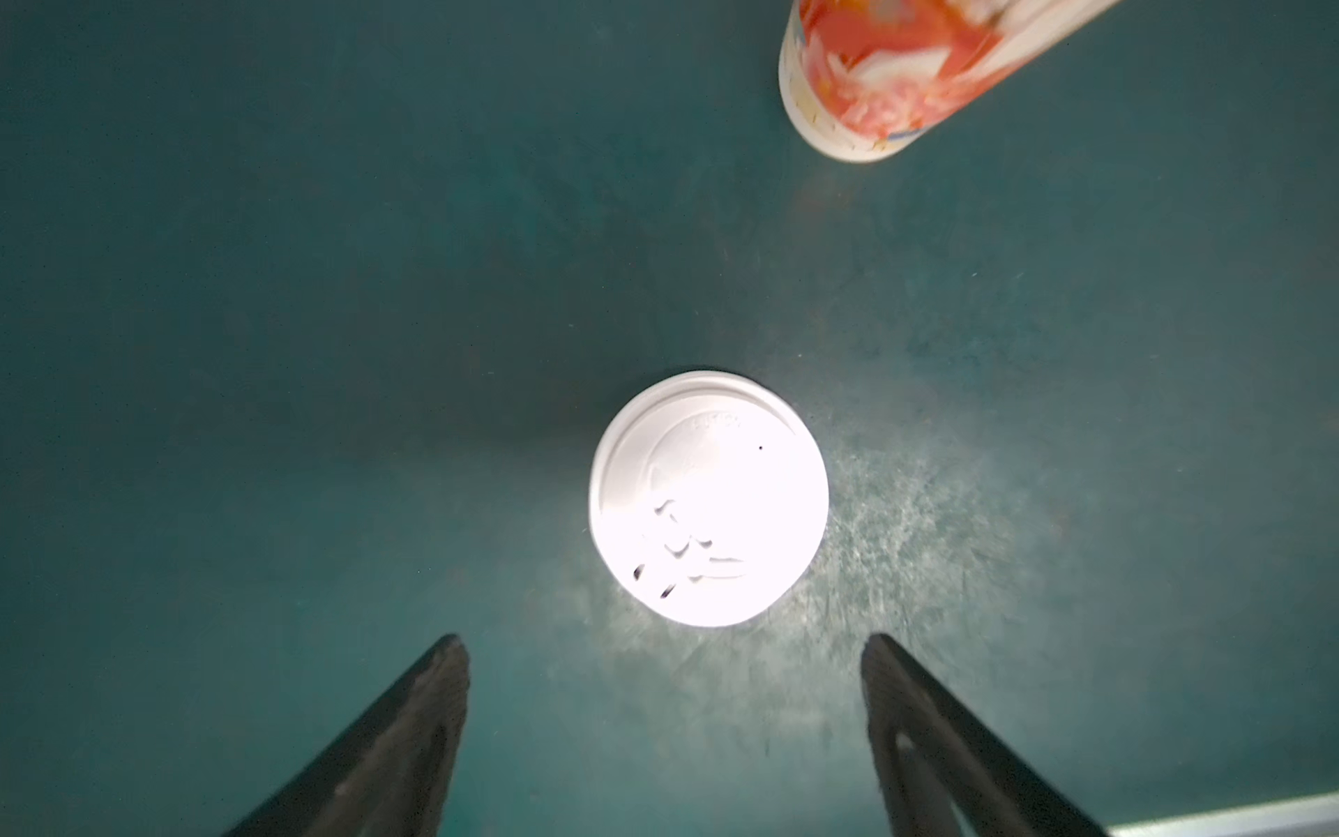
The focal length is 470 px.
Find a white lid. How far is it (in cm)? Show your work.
Position in the image: (708, 478)
Opposite edges: (634, 595), (780, 399)
Size in the image = sqrt((780 - 634)^2 + (595 - 399)^2) = 244 px
Actual size ≈ 8.8 cm
Distance = focal length * actual size / size in the image = 470 * 8.8 / 244 = 17.0 cm
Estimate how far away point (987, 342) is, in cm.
17.9
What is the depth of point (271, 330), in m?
0.185
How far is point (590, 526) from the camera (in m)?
0.189
